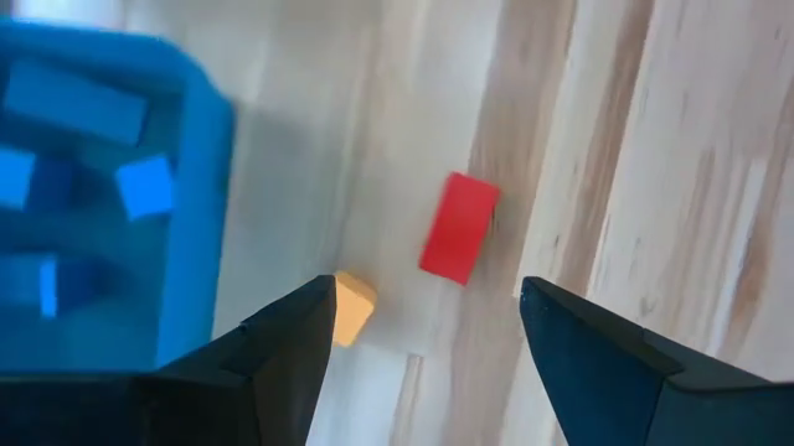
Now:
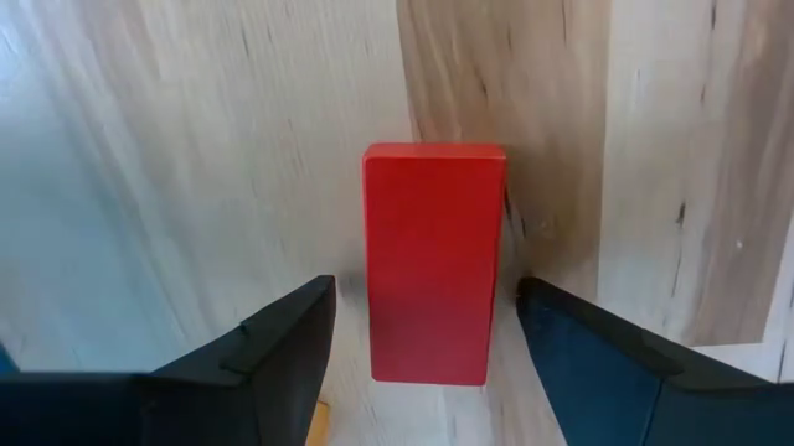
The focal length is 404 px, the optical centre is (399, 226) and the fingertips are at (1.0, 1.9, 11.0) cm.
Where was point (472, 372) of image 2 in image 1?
[462, 273]
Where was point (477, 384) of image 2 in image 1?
[461, 282]
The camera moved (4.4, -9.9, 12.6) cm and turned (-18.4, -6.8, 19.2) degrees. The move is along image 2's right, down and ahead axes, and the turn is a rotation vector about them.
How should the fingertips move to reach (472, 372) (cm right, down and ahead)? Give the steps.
In image 1: (462, 273)
Lens distortion: small
With the camera's turn undone = (462, 273) rotated by (18.4, 6.8, -19.2) degrees = (504, 110)
Shift in y = 110 - 372 = -262 px
Pixels from centre = 110 - 226 = -116 px
Depth = (focal length × move down - pixels from centre × move ahead) / shift = (404 × (-9.9) - (-116) × 12.6) / (-262) = (-3999.6 - (-1461.6)) / (-262) = -2538 / (-262) = 9.7 cm
Right of the camera = (x - centre x) × depth / focal length = (472 - 399) × 9.7 / 404 = 1.8 cm
Down from the camera = (y - centre y) × depth / focal length = (372 - 226) × 9.7 / 404 = 3.5 cm
Offset = (right, down, depth) - fingertips = (1.8, 3.5, 9.7) - (1.0, 1.9, 11.0) = (0.8, 1.6, -1.3) cm
Between the fingers? maybe
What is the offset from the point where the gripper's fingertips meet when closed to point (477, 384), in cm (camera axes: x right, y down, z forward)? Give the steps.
In image 1: (461, 282)
Lens distortion: small
With the camera's turn undone = (461, 282) rotated by (18.4, 6.8, -19.2) degrees = (506, 120)
Shift in y = 120 - 384 = -264 px
Pixels from centre = 120 - 226 = -106 px
Depth = (focal length × move down - pixels from centre × move ahead) / shift = (404 × (-9.9) - (-106) × 12.6) / (-264) = (-3999.6 - (-1335.6)) / (-264) = -2664 / (-264) = 10.1 cm
Right of the camera = (x - centre x) × depth / focal length = (477 - 399) × 10.1 / 404 = 1.9 cm
Down from the camera = (y - centre y) × depth / focal length = (384 - 226) × 10.1 / 404 = 3.9 cm
Offset = (right, down, depth) - fingertips = (1.9, 3.9, 10.1) - (1.0, 1.9, 11.0) = (0.9, 2.0, -0.9) cm
Between the fingers? maybe
